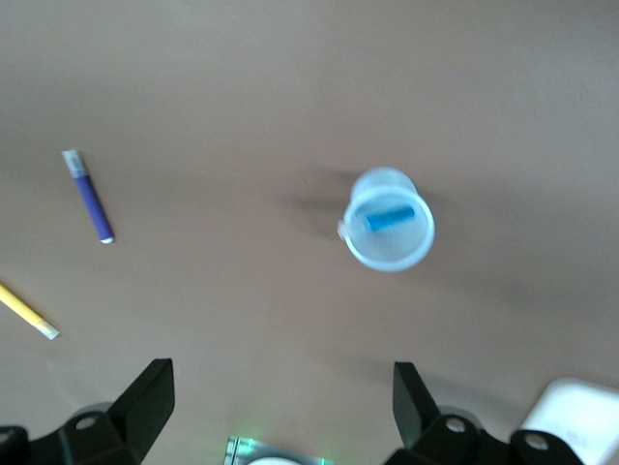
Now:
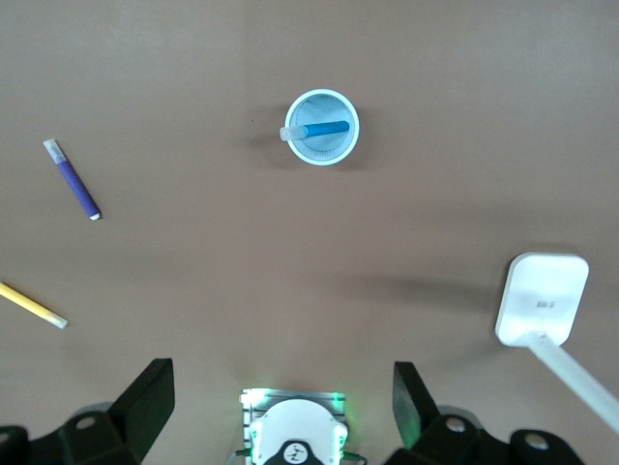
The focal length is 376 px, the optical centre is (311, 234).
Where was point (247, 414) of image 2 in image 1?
[229, 457]
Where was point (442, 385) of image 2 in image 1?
out of view
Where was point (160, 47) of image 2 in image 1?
[216, 77]
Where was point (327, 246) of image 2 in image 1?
[354, 325]
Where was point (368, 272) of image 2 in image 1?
[392, 359]
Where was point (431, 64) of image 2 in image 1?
[525, 166]
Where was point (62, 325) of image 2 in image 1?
[52, 336]
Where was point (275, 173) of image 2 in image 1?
[316, 240]
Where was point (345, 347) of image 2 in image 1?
[347, 422]
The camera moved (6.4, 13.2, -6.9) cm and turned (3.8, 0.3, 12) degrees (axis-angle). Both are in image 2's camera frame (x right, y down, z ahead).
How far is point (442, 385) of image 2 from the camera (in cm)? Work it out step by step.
Same point in image 1: out of view, so can't triangulate
Estimated depth ~ 68.8 cm
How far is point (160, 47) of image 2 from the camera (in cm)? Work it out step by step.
Same point in image 1: (216, 77)
Lens distortion: small
Without the rotation = (216, 77) rotated by (-3.8, -0.3, -12) degrees = (189, 128)
Disparity in y = 128 - 47 = 81 px
Pixels from centre = 128 - 234 = -106 px
Depth = (focal length * move down - pixels from centre * move ahead) / disparity = (376 * 13.2 - (-106) * (-6.9)) / 81 = (4963.2 - 731.4) / 81 = 4231.8 / 81 = 52.2 cm
